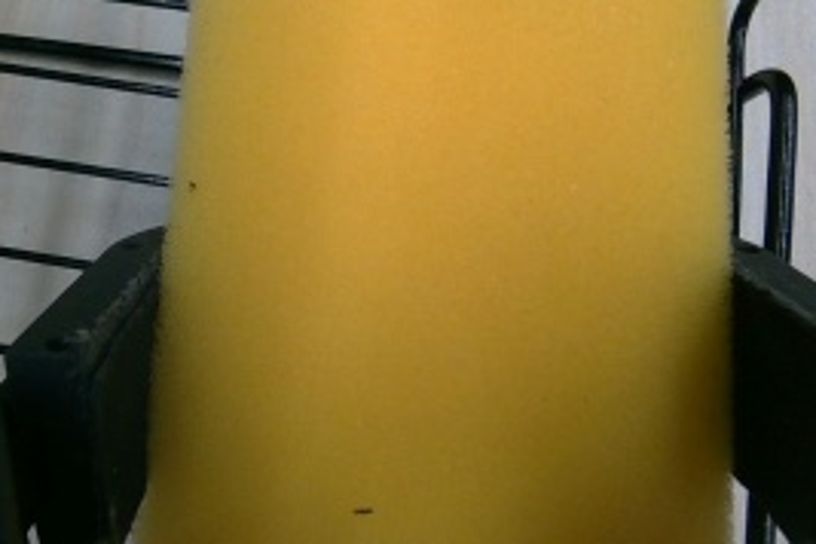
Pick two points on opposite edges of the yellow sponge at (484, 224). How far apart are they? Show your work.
Physical size ≈ 6.7 cm
Edges: (172, 224), (725, 224)
Apparent size = 725 - 172 = 553 px
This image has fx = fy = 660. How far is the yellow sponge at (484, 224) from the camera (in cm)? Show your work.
Depth = focal length * physical size / apparent size = 660 * 6.7 / 553 = 8.0 cm
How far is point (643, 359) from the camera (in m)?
0.077
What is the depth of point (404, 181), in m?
0.077
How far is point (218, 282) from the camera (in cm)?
7.8
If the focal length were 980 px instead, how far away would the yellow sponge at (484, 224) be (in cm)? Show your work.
Depth = focal length * physical size / apparent size = 980 * 6.7 / 553 = 11.9 cm
